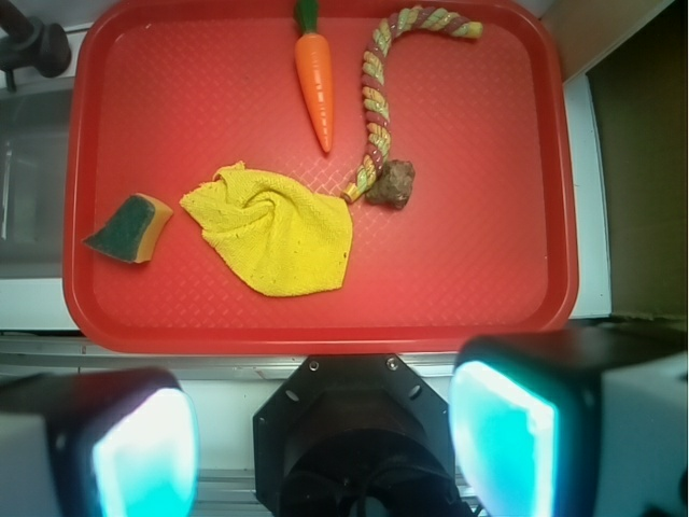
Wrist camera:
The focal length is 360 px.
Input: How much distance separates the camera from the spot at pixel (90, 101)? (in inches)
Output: 11.1 inches
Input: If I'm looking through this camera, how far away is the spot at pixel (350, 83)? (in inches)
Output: 11.7 inches
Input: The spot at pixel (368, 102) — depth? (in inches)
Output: 11.3 inches
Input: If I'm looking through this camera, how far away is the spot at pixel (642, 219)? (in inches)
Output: 10.7 inches
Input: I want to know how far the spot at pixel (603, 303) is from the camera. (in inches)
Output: 11.8 inches
